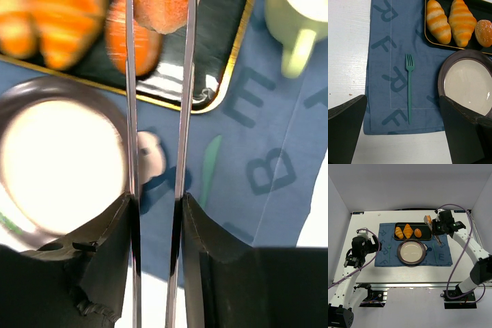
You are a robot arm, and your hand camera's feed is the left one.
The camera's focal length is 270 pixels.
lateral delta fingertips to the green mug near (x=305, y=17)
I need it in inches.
4.3 inches to the right, approximately.
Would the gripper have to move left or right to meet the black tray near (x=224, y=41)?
For the black tray near (x=224, y=41), it's right.
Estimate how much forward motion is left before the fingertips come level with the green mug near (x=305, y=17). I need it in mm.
Estimated 135 millimeters.
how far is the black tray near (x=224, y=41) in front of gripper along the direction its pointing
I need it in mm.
It's 216 millimeters.
